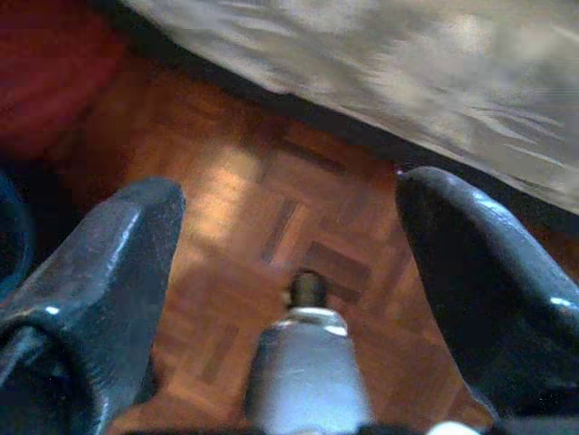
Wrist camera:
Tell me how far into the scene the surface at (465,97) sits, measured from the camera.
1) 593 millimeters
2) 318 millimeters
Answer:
2
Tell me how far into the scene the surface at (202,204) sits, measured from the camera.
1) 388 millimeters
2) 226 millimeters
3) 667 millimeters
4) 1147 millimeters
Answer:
3
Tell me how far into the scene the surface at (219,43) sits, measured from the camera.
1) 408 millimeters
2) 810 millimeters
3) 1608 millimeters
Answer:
1
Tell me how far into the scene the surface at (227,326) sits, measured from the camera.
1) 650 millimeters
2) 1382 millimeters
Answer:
1
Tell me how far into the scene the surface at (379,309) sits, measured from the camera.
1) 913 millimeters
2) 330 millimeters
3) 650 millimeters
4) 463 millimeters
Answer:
3
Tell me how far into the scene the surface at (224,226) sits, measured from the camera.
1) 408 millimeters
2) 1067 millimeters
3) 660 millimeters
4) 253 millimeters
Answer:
3
